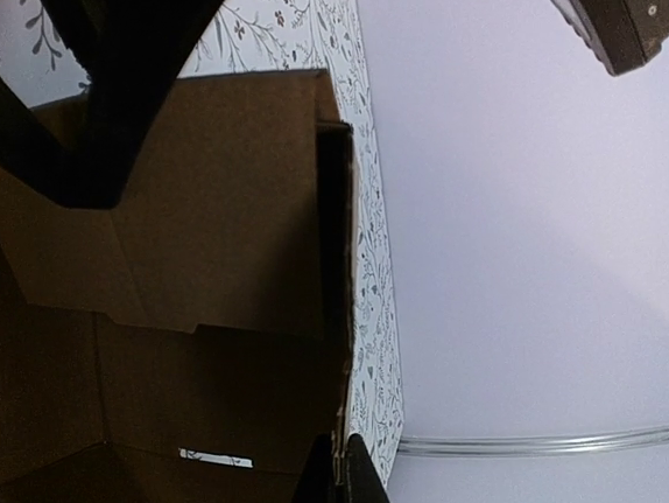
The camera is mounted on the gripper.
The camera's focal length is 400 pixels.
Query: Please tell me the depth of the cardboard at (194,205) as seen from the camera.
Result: about 74mm
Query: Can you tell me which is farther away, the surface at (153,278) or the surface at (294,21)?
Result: the surface at (294,21)
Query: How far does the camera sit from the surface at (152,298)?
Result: about 88mm
